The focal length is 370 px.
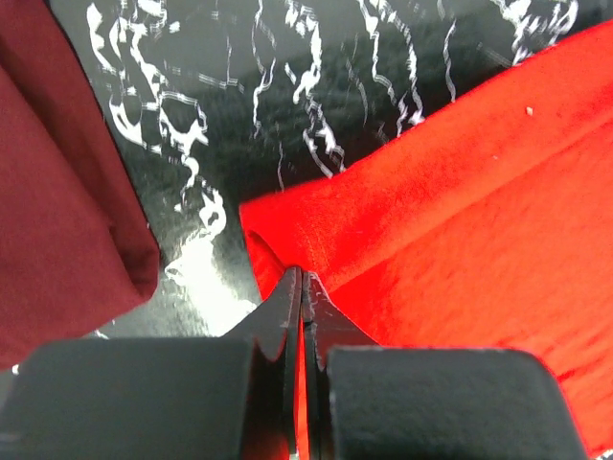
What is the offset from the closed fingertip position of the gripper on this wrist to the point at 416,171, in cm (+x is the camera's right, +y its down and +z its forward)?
(5.9, -5.2, 4.8)

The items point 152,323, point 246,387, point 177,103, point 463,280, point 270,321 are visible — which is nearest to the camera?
point 246,387

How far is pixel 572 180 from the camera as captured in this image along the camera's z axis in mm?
291

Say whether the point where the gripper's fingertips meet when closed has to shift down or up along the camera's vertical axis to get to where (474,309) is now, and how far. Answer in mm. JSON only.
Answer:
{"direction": "down", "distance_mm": 41}

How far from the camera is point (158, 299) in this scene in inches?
9.84

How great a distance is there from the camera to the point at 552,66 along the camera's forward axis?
9.12 inches

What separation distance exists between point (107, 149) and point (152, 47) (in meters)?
0.067

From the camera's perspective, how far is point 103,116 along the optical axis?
22.5 cm

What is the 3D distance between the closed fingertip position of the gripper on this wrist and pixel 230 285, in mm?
121

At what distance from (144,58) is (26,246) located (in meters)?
0.126

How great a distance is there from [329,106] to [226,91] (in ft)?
0.220

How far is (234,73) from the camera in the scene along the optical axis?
234 mm

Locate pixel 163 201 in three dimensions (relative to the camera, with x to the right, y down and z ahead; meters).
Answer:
(-0.093, -0.021, 0.240)

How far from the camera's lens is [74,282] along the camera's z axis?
199 millimetres

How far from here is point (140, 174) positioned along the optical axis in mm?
234

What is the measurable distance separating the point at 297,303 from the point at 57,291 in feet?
0.525

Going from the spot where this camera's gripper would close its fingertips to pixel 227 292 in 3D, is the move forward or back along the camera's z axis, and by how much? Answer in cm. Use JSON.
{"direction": "forward", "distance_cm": 10.9}

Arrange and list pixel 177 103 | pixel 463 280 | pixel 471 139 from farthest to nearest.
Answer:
pixel 463 280, pixel 177 103, pixel 471 139

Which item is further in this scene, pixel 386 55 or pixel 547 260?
pixel 547 260

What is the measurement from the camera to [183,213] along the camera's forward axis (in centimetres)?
24.3

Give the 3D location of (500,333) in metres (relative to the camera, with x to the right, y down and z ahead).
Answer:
(0.158, 0.081, 0.303)

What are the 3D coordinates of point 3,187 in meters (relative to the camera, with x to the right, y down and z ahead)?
(-0.157, -0.024, 0.190)

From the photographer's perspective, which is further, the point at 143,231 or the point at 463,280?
the point at 463,280

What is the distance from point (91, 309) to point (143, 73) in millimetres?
141

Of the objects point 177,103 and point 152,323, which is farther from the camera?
point 152,323

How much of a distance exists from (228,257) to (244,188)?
48 millimetres

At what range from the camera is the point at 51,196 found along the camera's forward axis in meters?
0.194
